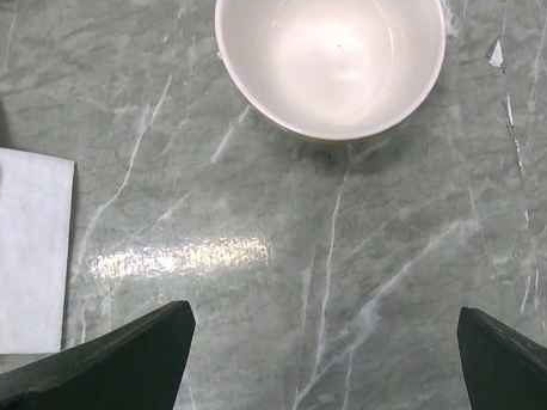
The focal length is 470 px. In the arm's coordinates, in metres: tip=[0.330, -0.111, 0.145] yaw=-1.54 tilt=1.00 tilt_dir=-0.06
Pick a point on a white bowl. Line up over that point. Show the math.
White bowl: at (335, 53)
Spot straight below the gripper: (299, 314)
Gap right in the image ≈ 0.017 m
Gap up in the image ≈ 0.159 m
Image right, in the arm's axes = (cos(yaw), sin(yaw)) = (cos(-1.54), sin(-1.54)) = (0.031, -1.000)
Image up, in the arm's axes = (-sin(yaw), cos(yaw)) = (1.000, 0.031)
Move = gap right × image right + gap up × image up = 0.017 × (0.031, -1.000) + 0.159 × (1.000, 0.031) = (0.160, -0.012) m
Goal = tip + move = (0.330, -0.111) + (0.160, -0.012) = (0.490, -0.123) m
Distance to move = √(0.160² + (-0.012)²) = 0.160 m
Lined up already (within 0.02 m)? 0.160 ≥ 0.02, so no
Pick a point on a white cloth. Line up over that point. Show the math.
White cloth: at (16, 197)
Spot straight below the gripper: (299, 314)
Gap right in the image ≈ -0.154 m
Gap up in the image ≈ 0.059 m
Image right, in the arm's axes = (cos(yaw), sin(yaw)) = (cos(-1.54), sin(-1.54)) = (0.031, -1.000)
Image up, in the arm's axes = (-sin(yaw), cos(yaw)) = (1.000, 0.031)
Move = gap right × image right + gap up × image up = -0.154 × (0.031, -1.000) + 0.059 × (1.000, 0.031) = (0.054, 0.156) m
Goal = tip + move = (0.330, -0.111) + (0.054, 0.156) = (0.384, 0.045) m
Distance to move = √(0.054² + 0.156²) = 0.165 m
Lined up already (within 0.02 m)? 0.165 ≥ 0.02, so no
